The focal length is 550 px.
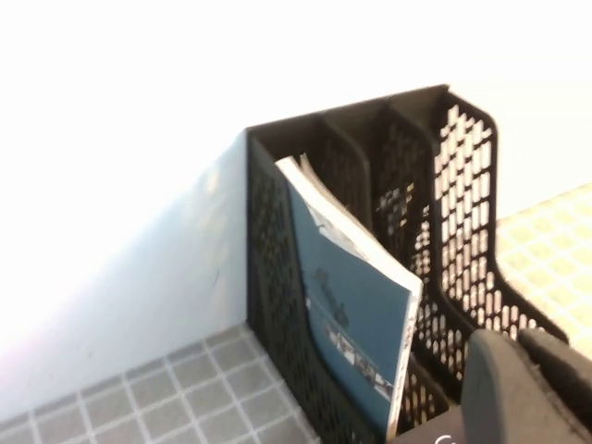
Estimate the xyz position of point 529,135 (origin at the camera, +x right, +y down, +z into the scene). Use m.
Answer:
(0.327, -0.125, 0.787)

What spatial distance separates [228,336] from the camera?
0.69 m

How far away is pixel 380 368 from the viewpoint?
0.43 meters

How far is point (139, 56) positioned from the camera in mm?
464

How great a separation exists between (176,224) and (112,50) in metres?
0.19

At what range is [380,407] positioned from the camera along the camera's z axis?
1.481ft

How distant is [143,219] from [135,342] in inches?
6.77

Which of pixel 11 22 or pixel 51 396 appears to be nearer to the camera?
pixel 11 22

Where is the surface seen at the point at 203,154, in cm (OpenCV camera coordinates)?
(-9.2, -6.9, 54.3)

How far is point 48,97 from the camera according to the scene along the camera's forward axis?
449mm

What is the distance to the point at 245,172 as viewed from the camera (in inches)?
22.71

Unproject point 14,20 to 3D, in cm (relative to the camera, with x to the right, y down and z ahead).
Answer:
(-20.7, -14.9, 40.8)

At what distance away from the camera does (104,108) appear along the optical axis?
474 millimetres

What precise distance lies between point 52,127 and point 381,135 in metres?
0.33

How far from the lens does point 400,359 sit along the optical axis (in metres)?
0.41

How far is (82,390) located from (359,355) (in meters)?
0.36

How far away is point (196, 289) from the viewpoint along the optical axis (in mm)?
638

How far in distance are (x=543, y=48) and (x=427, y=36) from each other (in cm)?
19.8

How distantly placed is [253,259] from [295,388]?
149mm

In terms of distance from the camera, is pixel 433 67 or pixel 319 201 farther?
pixel 433 67

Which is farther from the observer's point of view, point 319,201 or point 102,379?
point 102,379
